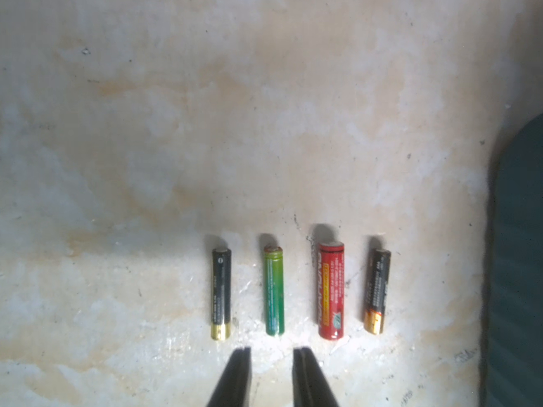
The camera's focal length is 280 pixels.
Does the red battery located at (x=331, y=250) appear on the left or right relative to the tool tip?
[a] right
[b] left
a
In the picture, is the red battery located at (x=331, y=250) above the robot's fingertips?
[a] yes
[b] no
a
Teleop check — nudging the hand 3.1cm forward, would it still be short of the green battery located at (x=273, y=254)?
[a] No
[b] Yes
b
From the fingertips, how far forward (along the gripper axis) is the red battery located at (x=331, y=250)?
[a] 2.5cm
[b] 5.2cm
b
